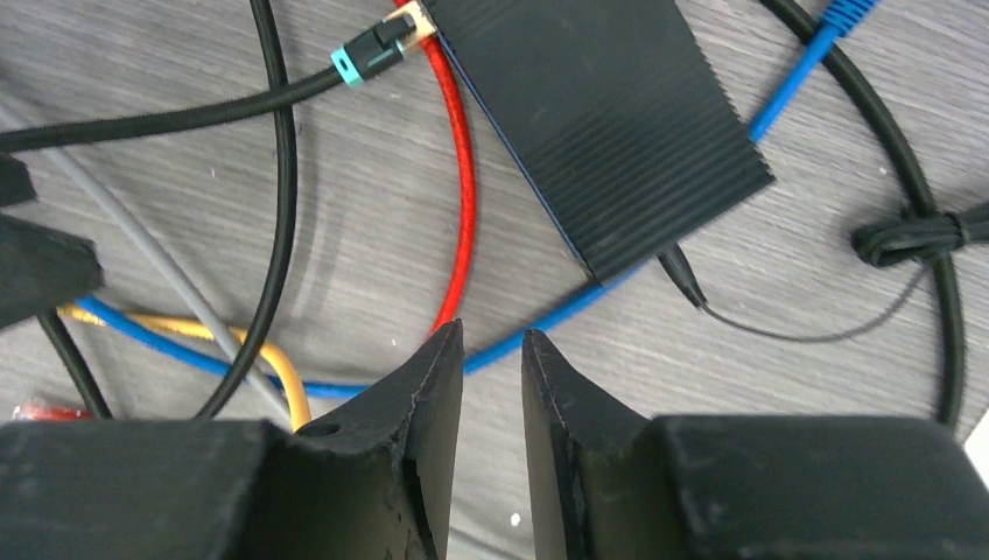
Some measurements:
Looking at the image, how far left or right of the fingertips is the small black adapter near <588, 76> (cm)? Just about 3.1 centimetres to the right.
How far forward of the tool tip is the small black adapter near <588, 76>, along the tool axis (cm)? Around 6.7 centimetres forward.
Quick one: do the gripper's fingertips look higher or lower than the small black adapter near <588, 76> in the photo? In the photo, the gripper's fingertips appear lower than the small black adapter near <588, 76>.
